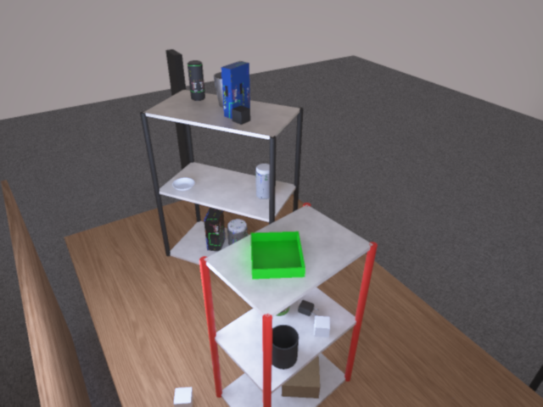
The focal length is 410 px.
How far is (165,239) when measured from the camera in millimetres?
1718

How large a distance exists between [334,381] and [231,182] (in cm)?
81.9

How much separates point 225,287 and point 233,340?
546 mm

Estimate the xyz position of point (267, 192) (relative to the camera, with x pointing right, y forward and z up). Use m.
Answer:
(-0.014, 1.530, 0.039)

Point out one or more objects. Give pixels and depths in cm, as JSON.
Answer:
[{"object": "box", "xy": [235, 86], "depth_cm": 132.2}, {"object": "can", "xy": [196, 80], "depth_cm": 145.8}, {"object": "tray", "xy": [277, 255], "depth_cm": 95.1}]

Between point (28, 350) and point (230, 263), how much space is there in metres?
1.748

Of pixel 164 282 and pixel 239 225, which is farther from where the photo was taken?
pixel 239 225

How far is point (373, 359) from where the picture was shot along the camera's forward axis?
1.361 metres

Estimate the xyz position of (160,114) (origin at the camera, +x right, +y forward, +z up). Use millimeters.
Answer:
(-377, 1403, 305)

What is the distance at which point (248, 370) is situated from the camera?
3.318ft

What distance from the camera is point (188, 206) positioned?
208.2 centimetres

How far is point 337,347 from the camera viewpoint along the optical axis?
4.597ft

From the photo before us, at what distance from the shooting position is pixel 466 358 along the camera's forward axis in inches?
53.91

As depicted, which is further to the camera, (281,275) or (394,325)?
(394,325)

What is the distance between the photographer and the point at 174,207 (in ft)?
6.807

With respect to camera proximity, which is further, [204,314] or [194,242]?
[194,242]

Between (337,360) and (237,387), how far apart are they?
1.110 feet

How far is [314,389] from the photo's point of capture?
1212 mm
